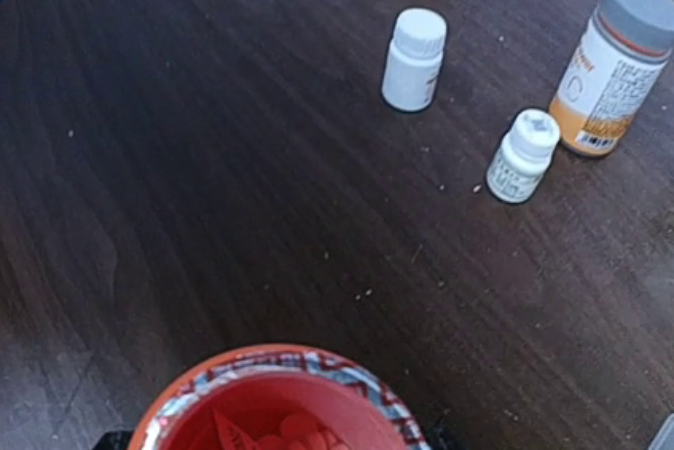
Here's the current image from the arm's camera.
Which would the camera see as farther away: the cap at (419,32) or the labelled bottle at (636,24)? Answer in a sentence. Ranking the cap at (419,32) and the labelled bottle at (636,24) by depth, the farther comes out as the cap.
Ignore everything else; how wide is the cap at (419,32)? Tell me briefly. The cap at (419,32) is roughly 2.8 cm across.
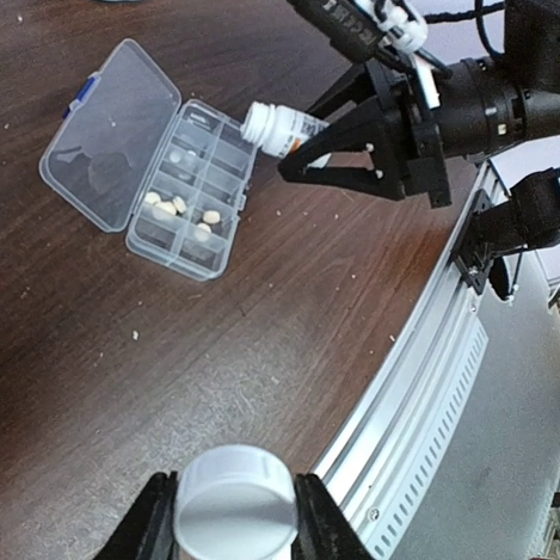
Ignore everything else; how wide is the white bottle at (276,129)? Tell me briefly. The white bottle at (276,129) is roughly 4.0 cm across.
